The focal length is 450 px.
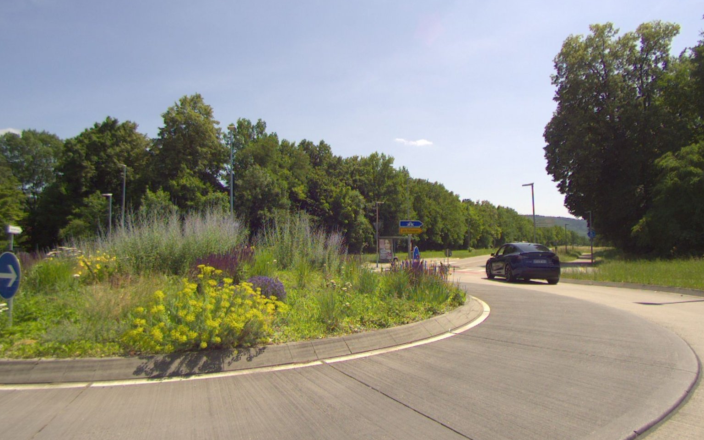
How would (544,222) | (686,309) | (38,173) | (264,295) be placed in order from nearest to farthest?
(264,295)
(686,309)
(544,222)
(38,173)

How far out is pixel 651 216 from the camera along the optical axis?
34928 mm

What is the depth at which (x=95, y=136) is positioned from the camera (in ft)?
171

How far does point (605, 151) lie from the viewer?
4328cm

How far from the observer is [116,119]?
5643cm

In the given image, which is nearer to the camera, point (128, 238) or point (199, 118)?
point (128, 238)

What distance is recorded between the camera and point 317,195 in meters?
60.6

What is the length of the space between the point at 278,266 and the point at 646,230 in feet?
116

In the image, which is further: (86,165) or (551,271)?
(86,165)

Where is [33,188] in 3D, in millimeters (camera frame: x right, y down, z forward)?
(-41412, -3940, 56812)

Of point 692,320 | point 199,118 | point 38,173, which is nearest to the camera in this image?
point 692,320

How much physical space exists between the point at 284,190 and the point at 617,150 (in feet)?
108

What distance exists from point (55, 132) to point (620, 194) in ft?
230

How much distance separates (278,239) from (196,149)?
137ft

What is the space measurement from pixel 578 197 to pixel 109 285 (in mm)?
46654

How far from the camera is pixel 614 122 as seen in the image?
48.0m

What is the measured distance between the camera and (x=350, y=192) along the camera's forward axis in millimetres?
58504

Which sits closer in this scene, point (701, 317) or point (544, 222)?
point (701, 317)

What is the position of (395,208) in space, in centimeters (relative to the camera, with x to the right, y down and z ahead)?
(661, -173, 7006)

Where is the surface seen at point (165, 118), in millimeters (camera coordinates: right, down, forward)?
(-20916, -10943, 49823)

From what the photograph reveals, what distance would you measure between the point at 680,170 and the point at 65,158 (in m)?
60.1

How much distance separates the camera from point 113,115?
55.5 metres

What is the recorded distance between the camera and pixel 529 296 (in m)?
11.1
